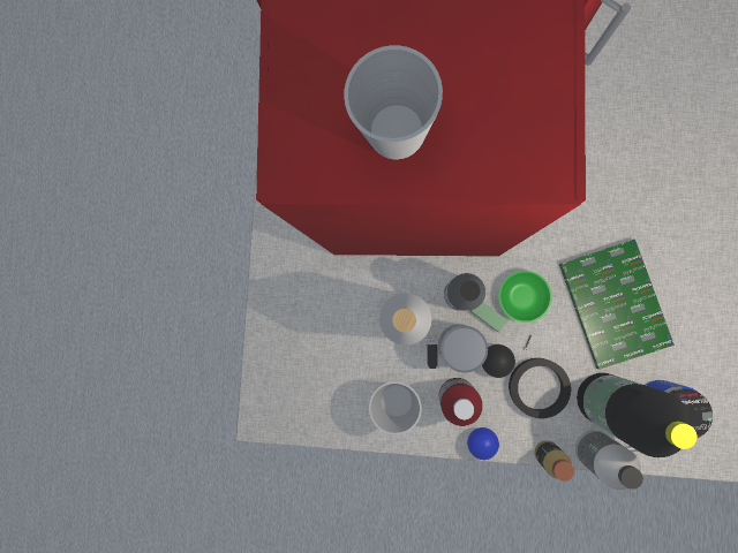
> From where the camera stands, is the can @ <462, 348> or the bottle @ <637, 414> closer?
The bottle
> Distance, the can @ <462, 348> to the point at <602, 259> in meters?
0.299 m
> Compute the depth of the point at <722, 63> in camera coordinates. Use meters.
1.051 m
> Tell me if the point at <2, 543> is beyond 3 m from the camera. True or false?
False
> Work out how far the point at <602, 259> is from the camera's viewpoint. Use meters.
1.030 m
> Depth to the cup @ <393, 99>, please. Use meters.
0.542 m
